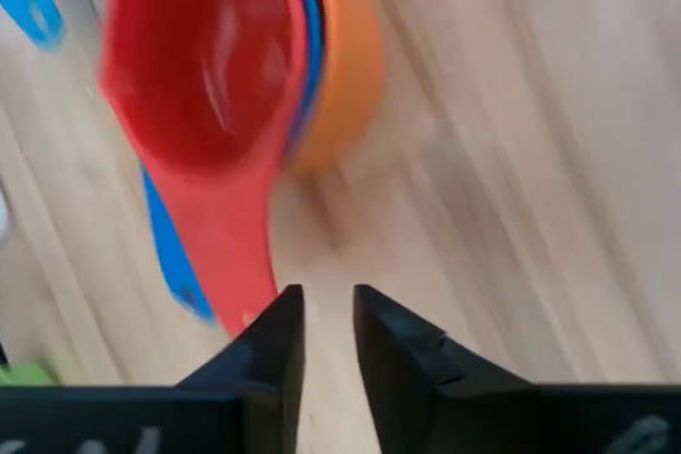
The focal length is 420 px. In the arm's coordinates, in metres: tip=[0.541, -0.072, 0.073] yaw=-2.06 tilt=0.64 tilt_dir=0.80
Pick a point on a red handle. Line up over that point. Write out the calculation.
Red handle: at (237, 273)
Going straight down, the gripper lands at: (417, 250)
Error right in the picture ≈ -0.036 m
Error up in the picture ≈ 0.000 m
Picture right, in the arm's axes = (cos(yaw), sin(yaw)) = (cos(-2.06), sin(-2.06)) = (-0.470, -0.883)
Picture up, in the arm's axes = (-sin(yaw), cos(yaw)) = (0.883, -0.470)
Move = error right × picture right + error up × picture up = -0.036 × (-0.470, -0.883) + 0.000 × (0.883, -0.470) = (0.017, 0.032) m
New position = tip + move = (0.541, -0.072) + (0.017, 0.032) = (0.558, -0.040) m
Length of the move = √(0.017² + 0.032²) = 0.036 m
Lined up before the move (within 0.02 m)? 0.036 ≥ 0.02, so no
